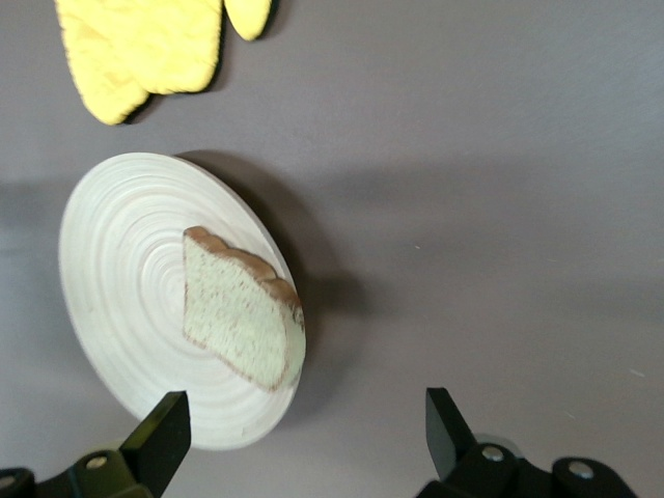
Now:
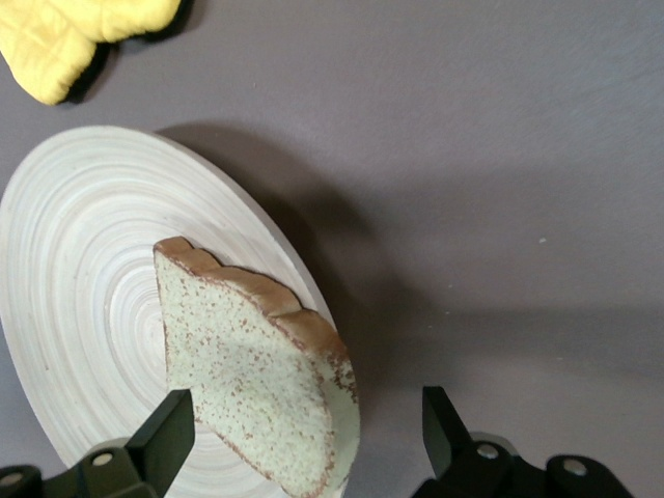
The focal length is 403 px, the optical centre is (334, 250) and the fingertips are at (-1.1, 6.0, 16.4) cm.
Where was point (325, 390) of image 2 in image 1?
[286, 324]
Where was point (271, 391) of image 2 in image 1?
[255, 325]
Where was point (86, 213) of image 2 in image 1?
[133, 204]
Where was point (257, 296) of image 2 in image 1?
[251, 267]
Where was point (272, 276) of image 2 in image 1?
[260, 257]
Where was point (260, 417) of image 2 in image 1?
[247, 342]
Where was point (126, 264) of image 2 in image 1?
[157, 240]
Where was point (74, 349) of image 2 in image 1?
[112, 297]
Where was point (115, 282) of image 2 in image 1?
[148, 252]
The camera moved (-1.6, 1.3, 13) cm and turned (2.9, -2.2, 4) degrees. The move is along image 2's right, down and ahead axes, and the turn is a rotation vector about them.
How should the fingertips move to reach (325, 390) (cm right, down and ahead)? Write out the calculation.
In image 1: (286, 324)
Lens distortion: small
With the camera's turn undone = (286, 324) rotated by (-2.9, 2.2, -4) degrees = (307, 348)
Shift in y = 348 - 390 = -42 px
Pixels from centre = 348 - 250 = 98 px
Depth = (focal length × move down - pixels from centre × move ahead) / shift = (403 × 1.3 - 98 × 13) / (-42) = (523.9 - 1274) / (-42) = -750.1 / (-42) = 17.9 cm
Right of the camera = (x - centre x) × depth / focal length = (325 - 334) × 17.9 / 403 = -0.4 cm
Down from the camera = (y - centre y) × depth / focal length = (390 - 250) × 17.9 / 403 = 6.2 cm
From the fingertips = (right, down, depth) - fingertips = (-0.4, 6.2, 17.9) - (-1.1, 6.0, 16.4) = (0.7, 0.2, 1.5) cm
Between the fingers? maybe
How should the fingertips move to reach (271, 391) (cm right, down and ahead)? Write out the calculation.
In image 1: (255, 325)
Lens distortion: small
With the camera's turn undone = (255, 325) rotated by (-2.9, 2.2, -4) degrees = (276, 351)
Shift in y = 351 - 391 = -40 px
Pixels from centre = 351 - 250 = 101 px
Depth = (focal length × move down - pixels from centre × move ahead) / shift = (403 × 1.3 - 101 × 13) / (-40) = (523.9 - 1313) / (-40) = -789.1 / (-40) = 19.7 cm
Right of the camera = (x - centre x) × depth / focal length = (271 - 334) × 19.7 / 403 = -3.1 cm
Down from the camera = (y - centre y) × depth / focal length = (391 - 250) × 19.7 / 403 = 6.9 cm
From the fingertips = (right, down, depth) - fingertips = (-3.1, 6.9, 19.7) - (-1.1, 6.0, 16.4) = (-2.0, 0.9, 3.3) cm
Between the fingers? no
